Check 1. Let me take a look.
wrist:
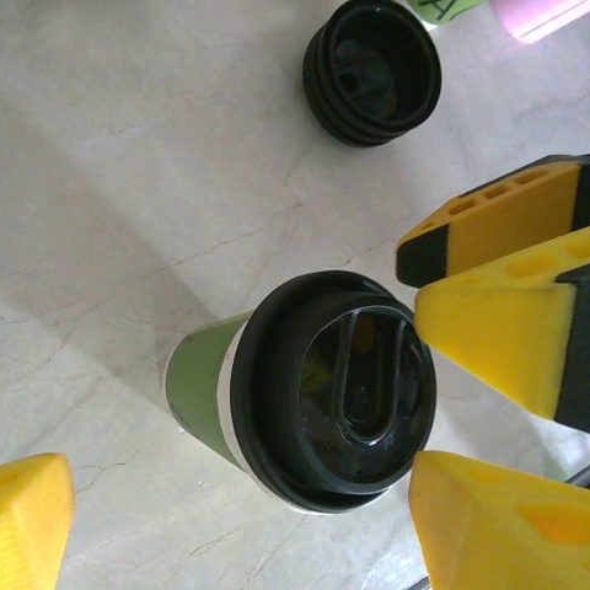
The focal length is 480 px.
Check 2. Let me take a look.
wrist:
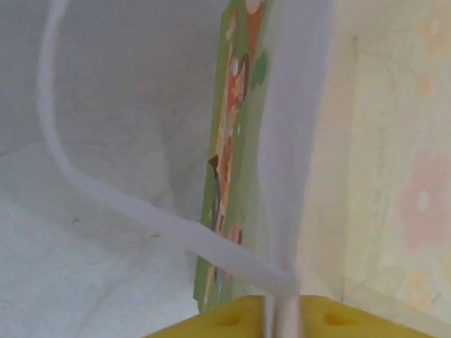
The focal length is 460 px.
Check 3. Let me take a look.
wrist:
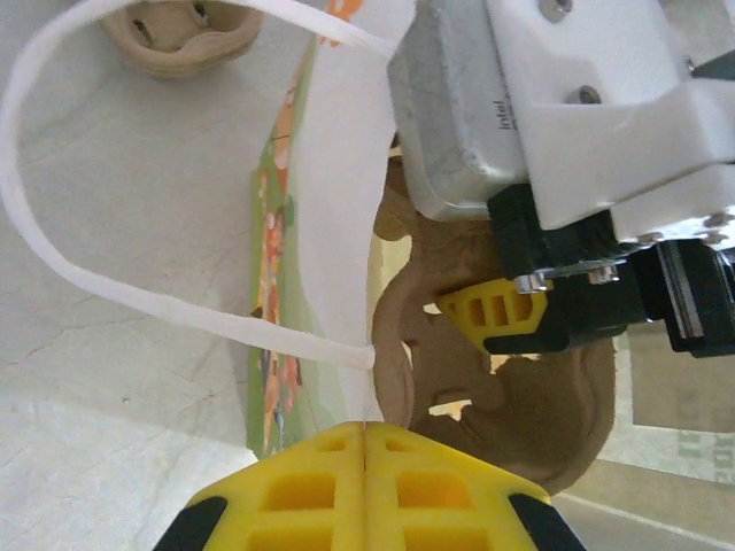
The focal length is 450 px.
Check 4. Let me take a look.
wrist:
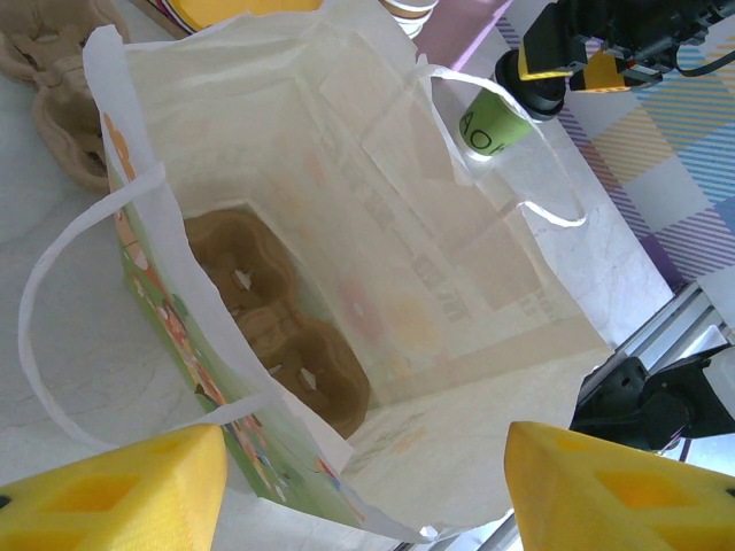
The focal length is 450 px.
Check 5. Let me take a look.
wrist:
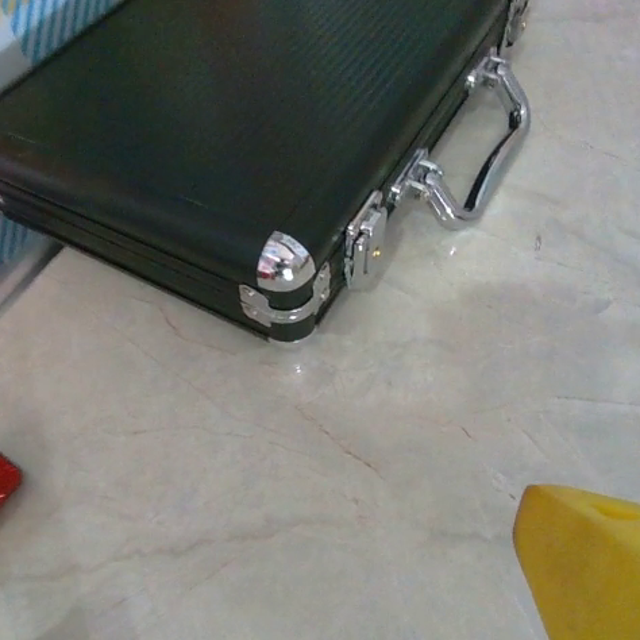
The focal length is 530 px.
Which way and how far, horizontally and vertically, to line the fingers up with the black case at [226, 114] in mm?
left: 8, up: 51
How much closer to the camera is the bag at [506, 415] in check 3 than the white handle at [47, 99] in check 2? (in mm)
101
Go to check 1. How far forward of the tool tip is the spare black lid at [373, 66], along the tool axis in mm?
292
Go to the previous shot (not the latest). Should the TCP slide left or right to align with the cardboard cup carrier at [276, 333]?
left
